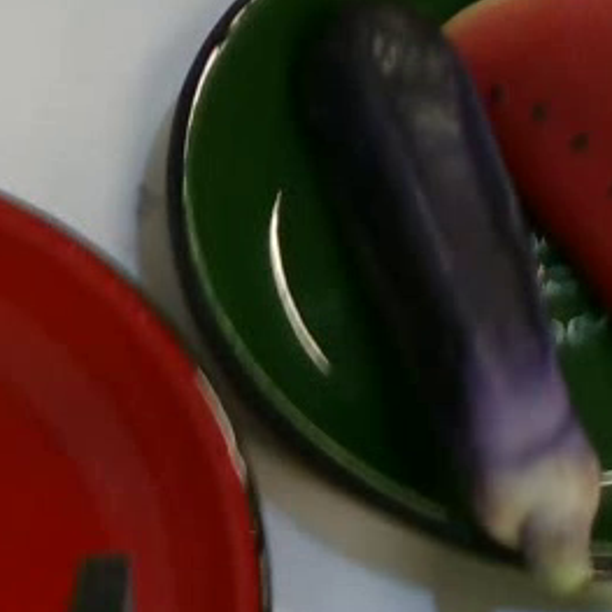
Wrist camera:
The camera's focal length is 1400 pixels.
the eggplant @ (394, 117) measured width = 0.043m
